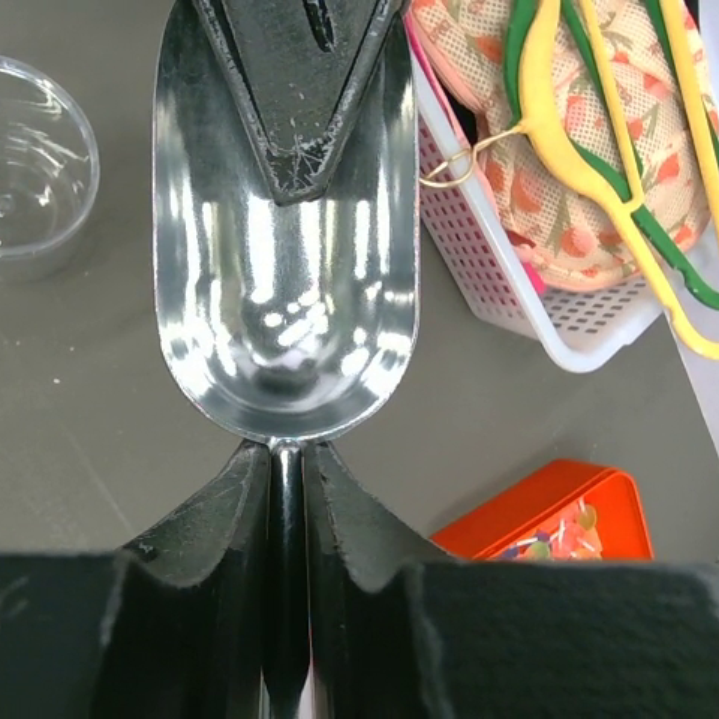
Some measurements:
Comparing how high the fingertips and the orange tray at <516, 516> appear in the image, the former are higher.
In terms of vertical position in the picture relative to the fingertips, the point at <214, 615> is further down.
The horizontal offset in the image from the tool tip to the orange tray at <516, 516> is 16.7cm to the right.
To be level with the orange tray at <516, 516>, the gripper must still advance 11.9cm.
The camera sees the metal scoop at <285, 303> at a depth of 12.9cm.
